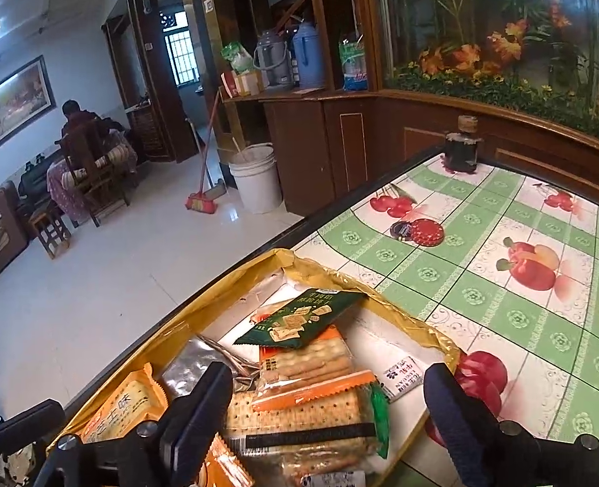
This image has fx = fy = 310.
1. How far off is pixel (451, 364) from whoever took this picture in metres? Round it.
0.17 m
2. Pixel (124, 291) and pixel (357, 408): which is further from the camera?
Pixel (124, 291)
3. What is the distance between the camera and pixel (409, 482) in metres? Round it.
0.14 m
